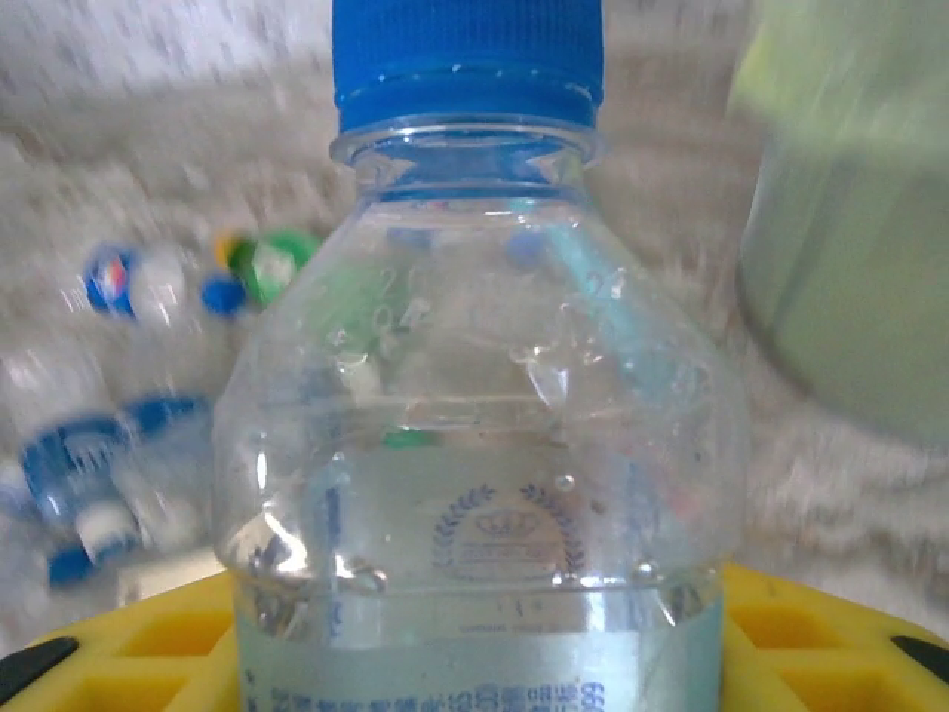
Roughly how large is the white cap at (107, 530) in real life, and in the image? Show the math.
Actual span ≈ 3.5 cm
Edges: (95, 502), (118, 553)
Span in the image = √((118 − 95)² + (553 − 502)²) = 56 px
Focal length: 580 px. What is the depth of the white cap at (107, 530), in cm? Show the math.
Depth = focal length × actual span ÷ span in the image = 580 × 3.5 ÷ 56 = 36.2 cm
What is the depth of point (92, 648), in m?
0.06
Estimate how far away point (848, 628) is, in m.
0.06
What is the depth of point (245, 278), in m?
0.42
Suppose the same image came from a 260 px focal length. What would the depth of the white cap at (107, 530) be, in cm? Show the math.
Depth = focal length × actual span ÷ span in the image = 260 × 3.5 ÷ 56 = 16.2 cm
